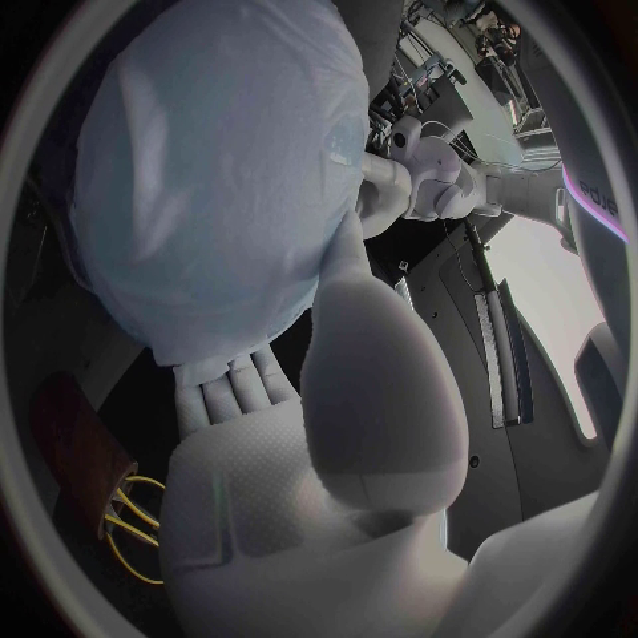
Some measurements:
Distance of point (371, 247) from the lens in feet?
8.2 ft.
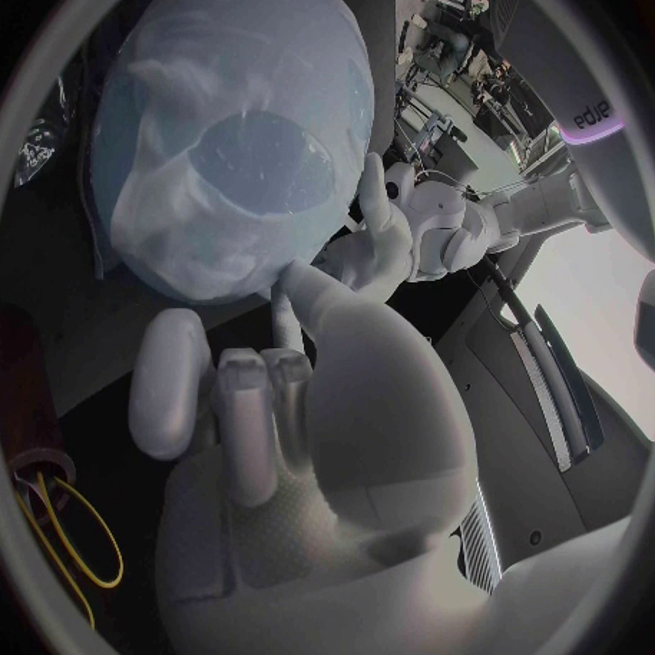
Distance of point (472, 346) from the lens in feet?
5.8 ft.
